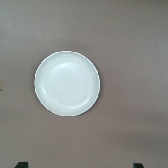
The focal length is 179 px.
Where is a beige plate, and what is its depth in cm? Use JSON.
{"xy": [66, 83], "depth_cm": 55.7}
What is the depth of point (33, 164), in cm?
61.8
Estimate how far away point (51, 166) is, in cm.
62.0
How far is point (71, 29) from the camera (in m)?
0.530
